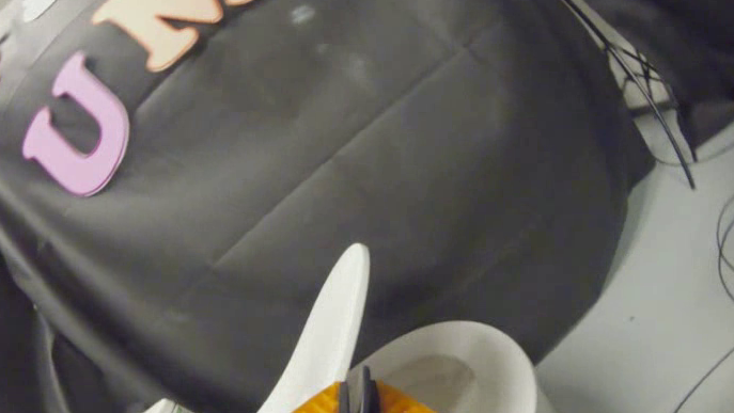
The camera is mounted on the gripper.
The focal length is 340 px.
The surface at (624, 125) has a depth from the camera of 56 centimetres.
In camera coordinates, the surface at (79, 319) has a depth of 49 centimetres.
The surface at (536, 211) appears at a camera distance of 52 centimetres.
